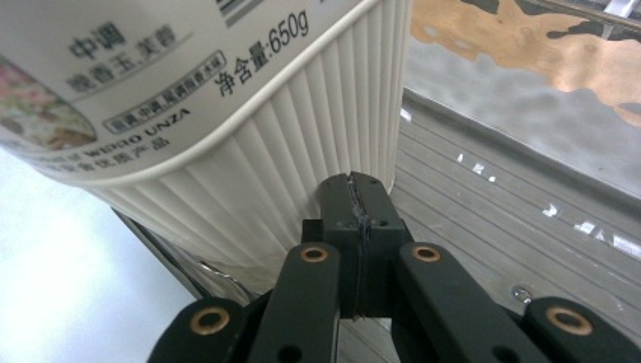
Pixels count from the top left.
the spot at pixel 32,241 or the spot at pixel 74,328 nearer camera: The spot at pixel 74,328.
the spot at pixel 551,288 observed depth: 14 cm.
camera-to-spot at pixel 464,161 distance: 18 cm.
